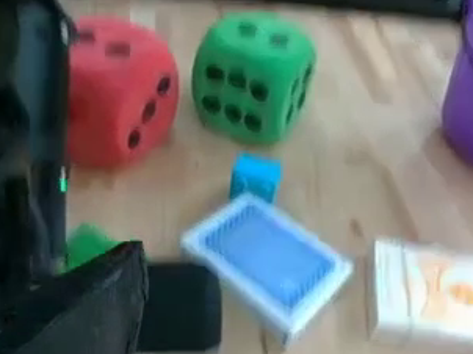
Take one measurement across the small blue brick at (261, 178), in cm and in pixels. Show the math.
True size ≈ 3.3 cm
Opposite edges: (230, 175), (279, 180)
Apparent size = sqrt((279 - 230)^2 + (180 - 175)^2) = 49 px
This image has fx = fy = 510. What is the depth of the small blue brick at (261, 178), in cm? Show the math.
Depth = focal length * true size / apparent size = 510 * 3.3 / 49 = 34.3 cm
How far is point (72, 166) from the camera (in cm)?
36.9
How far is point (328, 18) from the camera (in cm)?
63.1
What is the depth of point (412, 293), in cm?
31.3
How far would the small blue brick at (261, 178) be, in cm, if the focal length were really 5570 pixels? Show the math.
Depth = focal length * true size / apparent size = 5570 * 3.3 / 49 = 375.1 cm
